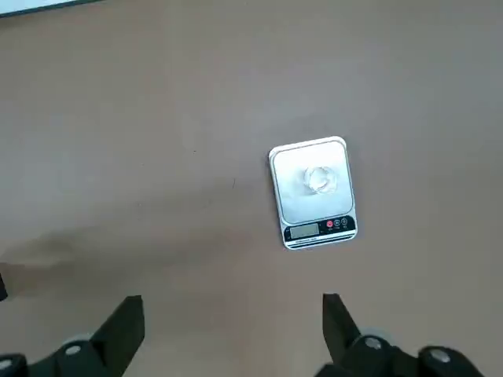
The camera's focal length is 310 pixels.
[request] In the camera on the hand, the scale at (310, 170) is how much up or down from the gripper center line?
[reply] Shift 4cm up to line up.
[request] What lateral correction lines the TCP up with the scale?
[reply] Roughly 11cm to the right.
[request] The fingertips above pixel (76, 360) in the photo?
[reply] Yes.
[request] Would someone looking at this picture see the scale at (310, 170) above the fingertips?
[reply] Yes.
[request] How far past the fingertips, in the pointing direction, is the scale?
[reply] About 41cm.
